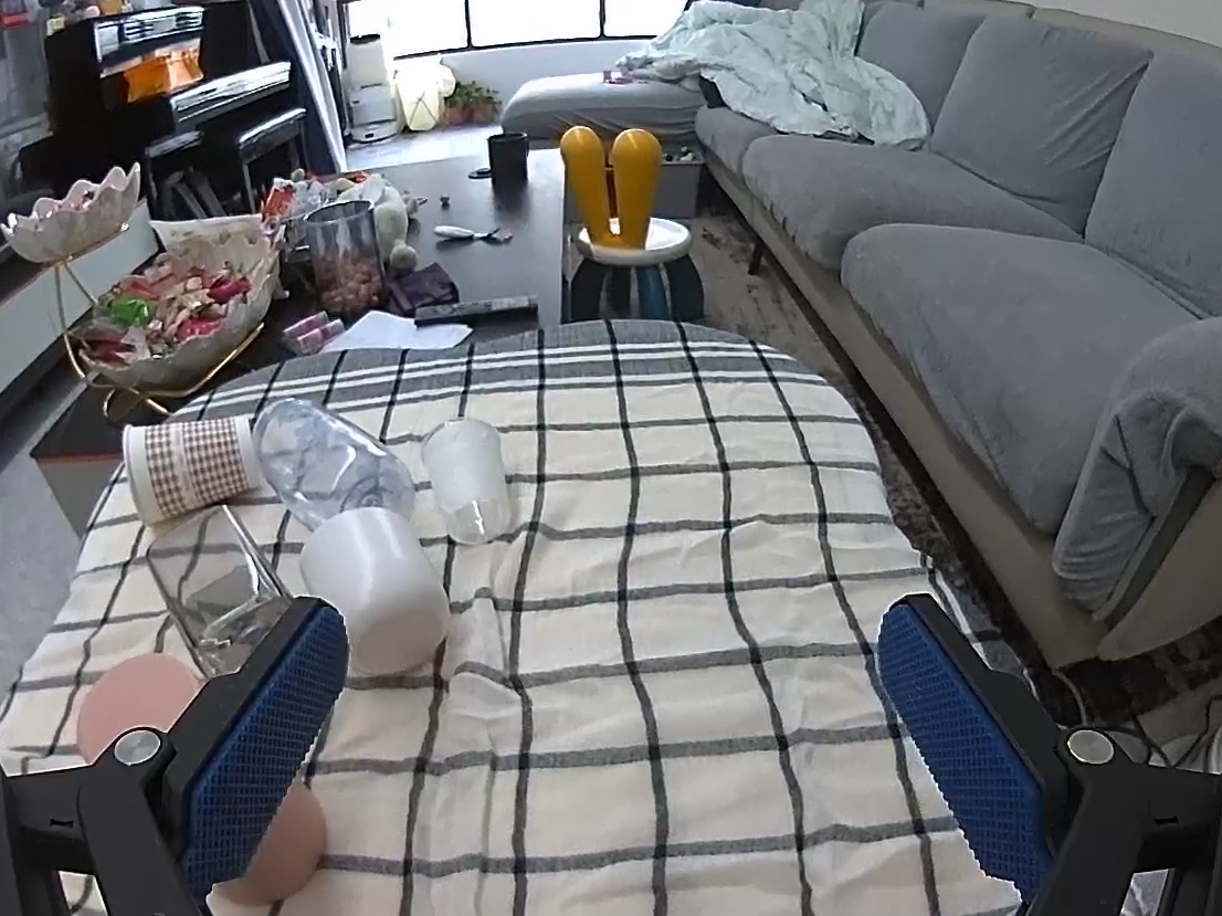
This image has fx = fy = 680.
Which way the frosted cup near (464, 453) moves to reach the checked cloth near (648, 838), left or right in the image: right.
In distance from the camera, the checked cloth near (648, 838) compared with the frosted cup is closer.
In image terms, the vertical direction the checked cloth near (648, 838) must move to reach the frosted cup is up.
